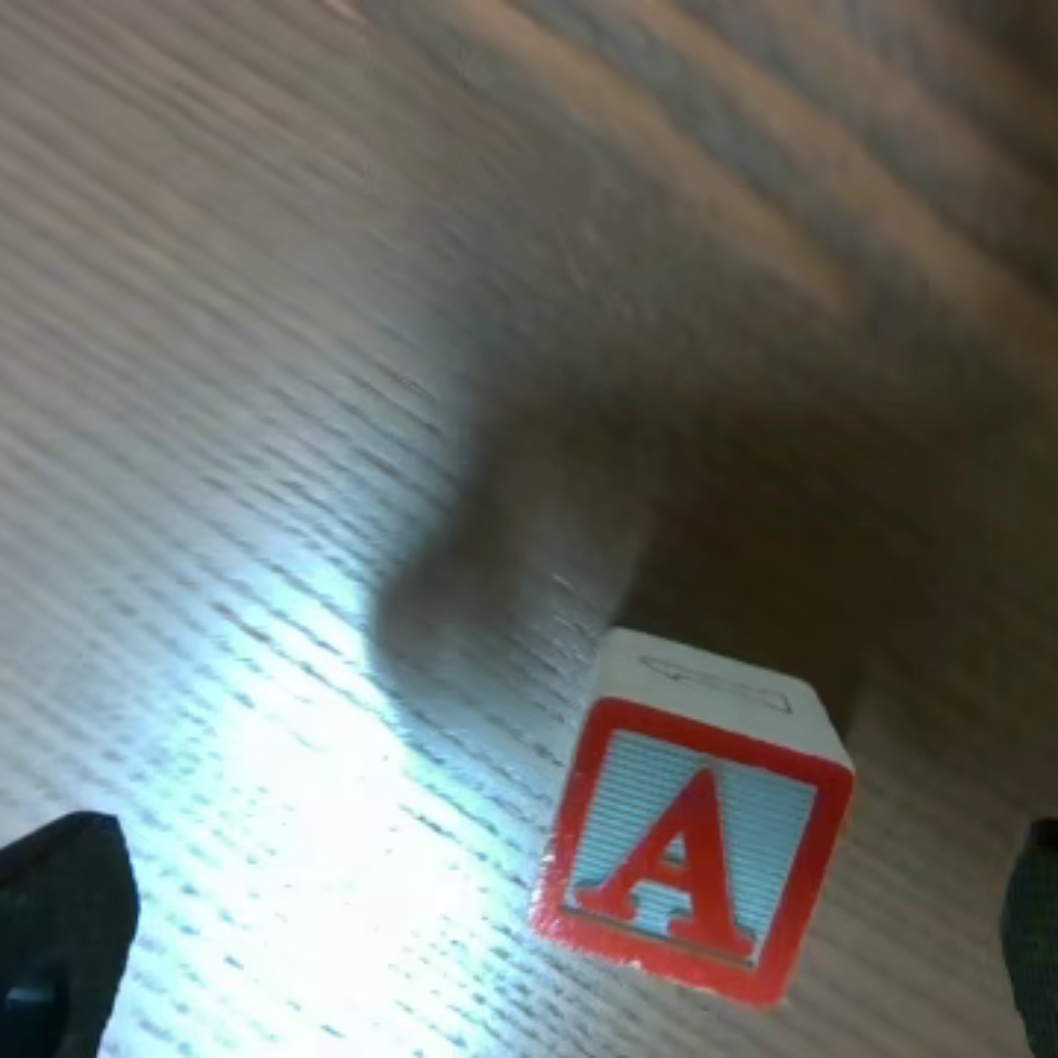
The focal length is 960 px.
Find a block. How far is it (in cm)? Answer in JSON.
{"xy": [706, 797], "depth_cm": 10.0}
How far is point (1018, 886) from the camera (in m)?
0.09
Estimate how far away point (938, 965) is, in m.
0.13
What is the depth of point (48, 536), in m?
0.13
